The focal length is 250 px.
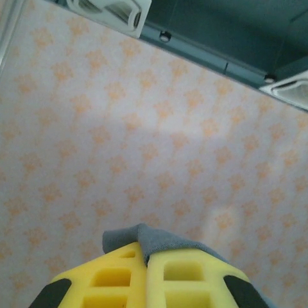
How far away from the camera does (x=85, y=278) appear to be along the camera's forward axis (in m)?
0.062

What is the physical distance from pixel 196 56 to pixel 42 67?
307.6 cm

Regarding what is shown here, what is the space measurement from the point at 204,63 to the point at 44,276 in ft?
10.852

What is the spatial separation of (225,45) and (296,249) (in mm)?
3046

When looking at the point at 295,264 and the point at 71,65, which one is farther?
the point at 295,264

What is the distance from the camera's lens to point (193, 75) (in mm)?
714

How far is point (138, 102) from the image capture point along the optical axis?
2.250ft

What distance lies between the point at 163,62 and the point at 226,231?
20.77 inches

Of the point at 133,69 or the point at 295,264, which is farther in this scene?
the point at 295,264

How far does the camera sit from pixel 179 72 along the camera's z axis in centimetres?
70.4

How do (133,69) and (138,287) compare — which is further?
(133,69)

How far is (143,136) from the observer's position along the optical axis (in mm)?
695

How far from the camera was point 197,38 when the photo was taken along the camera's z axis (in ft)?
10.582

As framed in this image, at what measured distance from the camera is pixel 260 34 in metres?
3.345

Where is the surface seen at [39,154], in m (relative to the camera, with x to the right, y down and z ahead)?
(-0.294, 0.001, 0.639)

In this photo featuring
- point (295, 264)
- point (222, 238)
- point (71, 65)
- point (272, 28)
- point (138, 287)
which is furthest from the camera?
point (272, 28)

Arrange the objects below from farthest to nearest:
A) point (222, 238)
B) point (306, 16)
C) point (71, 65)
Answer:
point (306, 16) → point (222, 238) → point (71, 65)

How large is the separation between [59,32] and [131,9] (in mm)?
2351

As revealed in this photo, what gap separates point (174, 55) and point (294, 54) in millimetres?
3382

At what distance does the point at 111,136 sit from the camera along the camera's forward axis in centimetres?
67.6

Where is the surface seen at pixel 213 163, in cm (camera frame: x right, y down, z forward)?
(17.5, 2.9, 74.5)

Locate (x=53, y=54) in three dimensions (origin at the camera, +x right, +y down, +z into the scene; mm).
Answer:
(-256, -254, 630)

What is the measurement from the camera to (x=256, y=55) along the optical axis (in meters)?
3.365
